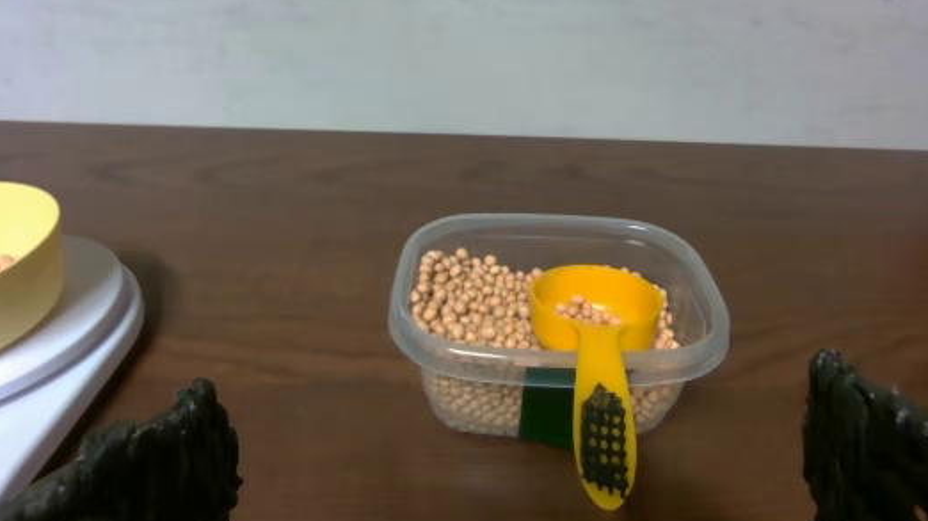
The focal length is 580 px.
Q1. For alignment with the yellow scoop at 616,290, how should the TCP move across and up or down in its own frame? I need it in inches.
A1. 2.4 in right; 3.6 in down

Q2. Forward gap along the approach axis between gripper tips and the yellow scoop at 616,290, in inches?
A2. about 7.8 in

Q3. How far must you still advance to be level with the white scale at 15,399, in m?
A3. about 0.136 m

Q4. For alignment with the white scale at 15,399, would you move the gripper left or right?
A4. left

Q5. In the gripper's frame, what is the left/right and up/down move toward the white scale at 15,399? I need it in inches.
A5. 9.0 in left; 4.5 in down

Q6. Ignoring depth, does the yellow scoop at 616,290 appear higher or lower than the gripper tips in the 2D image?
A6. higher

